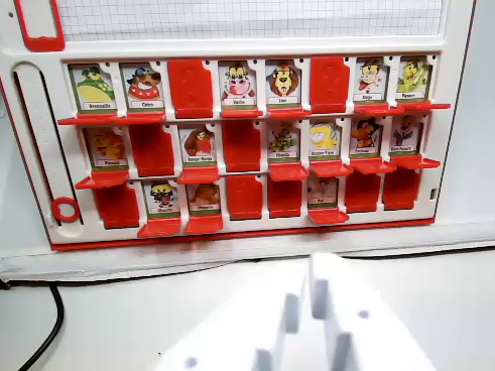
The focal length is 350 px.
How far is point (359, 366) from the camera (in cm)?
6.3
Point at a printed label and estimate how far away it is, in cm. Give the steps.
Location: (91, 83)
Edge pixels: (73, 92), (110, 83)
Apparent size = sqrt((110 - 73)^2 + (92 - 83)^2) = 38 px
True size: about 2.5 cm
Distance = focal length * true size / apparent size = 350 * 2.5 / 38 = 23.0 cm
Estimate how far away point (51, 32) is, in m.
0.21
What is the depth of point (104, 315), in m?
0.27
